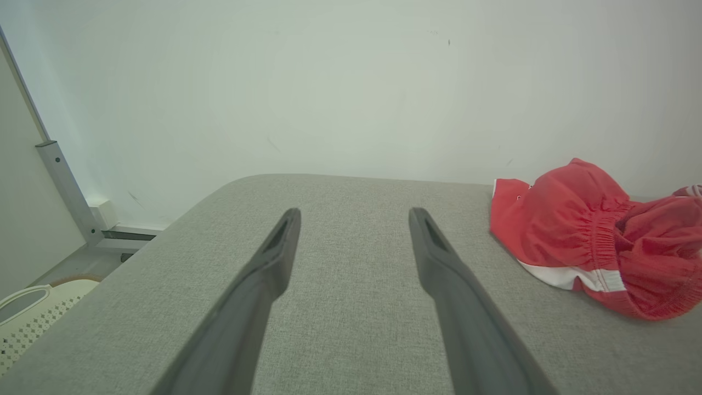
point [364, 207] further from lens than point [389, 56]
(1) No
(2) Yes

1

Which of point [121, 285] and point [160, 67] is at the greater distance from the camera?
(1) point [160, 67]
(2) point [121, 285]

1

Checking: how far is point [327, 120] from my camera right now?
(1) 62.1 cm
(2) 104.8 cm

1

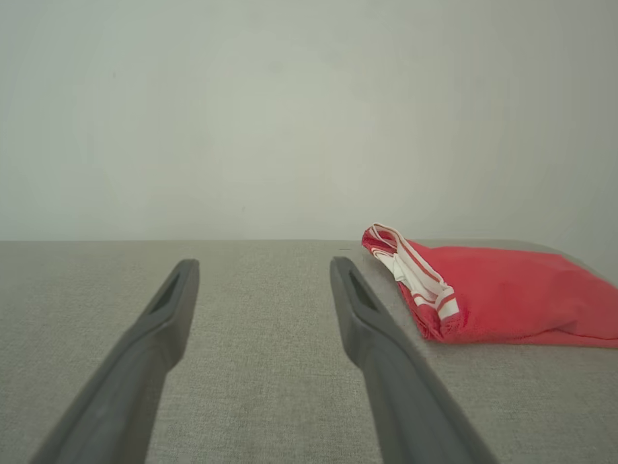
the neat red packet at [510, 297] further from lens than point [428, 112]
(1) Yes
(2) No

2

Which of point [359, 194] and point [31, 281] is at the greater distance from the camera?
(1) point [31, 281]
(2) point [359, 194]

2

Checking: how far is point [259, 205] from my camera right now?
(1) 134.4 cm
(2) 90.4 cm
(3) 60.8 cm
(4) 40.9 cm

3

